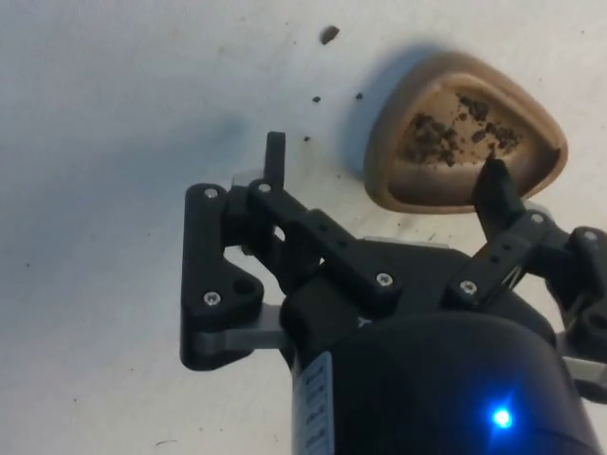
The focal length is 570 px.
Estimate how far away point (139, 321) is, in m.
0.339
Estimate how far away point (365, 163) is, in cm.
27.0
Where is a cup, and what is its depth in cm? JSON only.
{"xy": [463, 133], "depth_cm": 26.8}
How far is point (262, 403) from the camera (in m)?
0.402
